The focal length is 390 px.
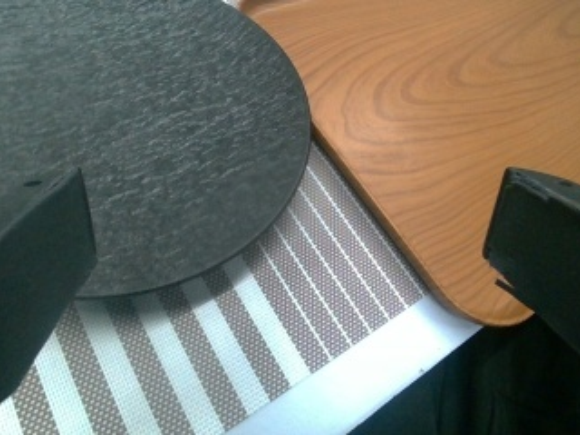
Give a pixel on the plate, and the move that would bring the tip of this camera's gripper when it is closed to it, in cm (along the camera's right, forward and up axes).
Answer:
(98,136), offset (-9.7, 9.1, 3.7)

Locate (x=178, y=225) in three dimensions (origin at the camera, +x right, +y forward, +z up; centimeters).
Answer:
(-5.2, 18.1, -0.4)

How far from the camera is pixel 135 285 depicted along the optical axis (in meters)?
0.158

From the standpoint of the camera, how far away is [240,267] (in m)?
0.196

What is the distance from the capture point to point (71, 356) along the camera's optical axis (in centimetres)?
16.1

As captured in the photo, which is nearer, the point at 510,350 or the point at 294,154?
the point at 294,154

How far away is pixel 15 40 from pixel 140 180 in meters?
0.113

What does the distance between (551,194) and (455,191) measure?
0.571ft

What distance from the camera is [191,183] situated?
0.640ft

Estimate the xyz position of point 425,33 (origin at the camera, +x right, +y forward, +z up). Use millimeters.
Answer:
(103, 307, 141)

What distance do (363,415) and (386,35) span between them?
257 mm

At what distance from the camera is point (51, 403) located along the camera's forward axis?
152 millimetres

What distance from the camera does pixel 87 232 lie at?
8.2 centimetres

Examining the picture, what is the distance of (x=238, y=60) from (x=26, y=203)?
0.193 m

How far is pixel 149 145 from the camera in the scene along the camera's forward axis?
20.2 centimetres

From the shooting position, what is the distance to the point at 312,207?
0.727 feet

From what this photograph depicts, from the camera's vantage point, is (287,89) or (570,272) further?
(287,89)

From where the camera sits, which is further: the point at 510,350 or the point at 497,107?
the point at 497,107
